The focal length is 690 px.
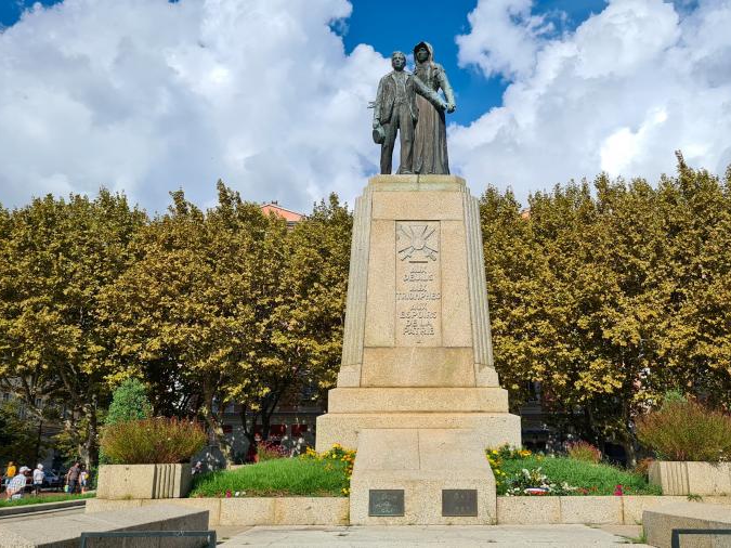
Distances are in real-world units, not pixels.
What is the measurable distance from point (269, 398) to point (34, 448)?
1730 cm

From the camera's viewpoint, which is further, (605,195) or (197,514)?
(605,195)

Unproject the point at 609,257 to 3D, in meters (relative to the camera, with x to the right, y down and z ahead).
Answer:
(9.98, -0.69, 27.66)

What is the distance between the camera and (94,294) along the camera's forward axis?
98.2ft

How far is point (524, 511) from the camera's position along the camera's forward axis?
11.2 meters

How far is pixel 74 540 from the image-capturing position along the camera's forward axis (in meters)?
6.10

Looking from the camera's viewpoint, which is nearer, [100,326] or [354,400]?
[354,400]

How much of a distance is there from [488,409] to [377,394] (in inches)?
93.4

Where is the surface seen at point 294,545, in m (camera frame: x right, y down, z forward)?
(-0.88, 3.36, 8.64)

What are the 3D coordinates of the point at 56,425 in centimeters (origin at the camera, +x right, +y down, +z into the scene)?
(-2315, 1137, 5368)

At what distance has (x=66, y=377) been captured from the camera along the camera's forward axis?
100 feet

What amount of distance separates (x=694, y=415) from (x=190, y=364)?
20802 millimetres

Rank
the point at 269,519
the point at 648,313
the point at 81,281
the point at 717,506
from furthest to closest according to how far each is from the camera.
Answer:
the point at 81,281, the point at 648,313, the point at 269,519, the point at 717,506

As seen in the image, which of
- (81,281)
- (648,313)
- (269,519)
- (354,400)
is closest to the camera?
(269,519)

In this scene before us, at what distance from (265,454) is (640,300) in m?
16.5

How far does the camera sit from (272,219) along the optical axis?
33888 mm

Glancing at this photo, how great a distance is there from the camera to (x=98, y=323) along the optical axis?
29.9 m

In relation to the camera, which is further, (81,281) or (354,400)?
(81,281)

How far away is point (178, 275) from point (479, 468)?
65.5 ft

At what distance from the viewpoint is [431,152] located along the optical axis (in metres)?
17.6

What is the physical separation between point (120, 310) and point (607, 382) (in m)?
19.6

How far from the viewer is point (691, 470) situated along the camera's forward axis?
11.6 metres

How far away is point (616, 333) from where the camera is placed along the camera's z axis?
25.3 meters
